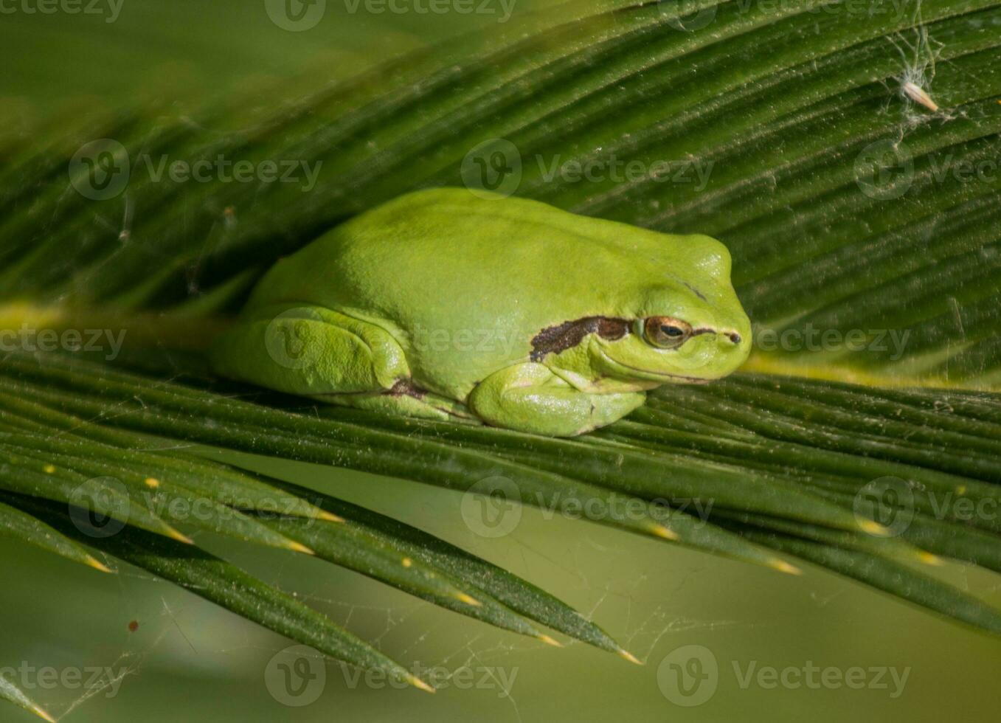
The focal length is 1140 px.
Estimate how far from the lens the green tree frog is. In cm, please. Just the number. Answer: 8.7
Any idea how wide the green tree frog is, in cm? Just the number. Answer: 1.8
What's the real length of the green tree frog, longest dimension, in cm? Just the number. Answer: 4.1
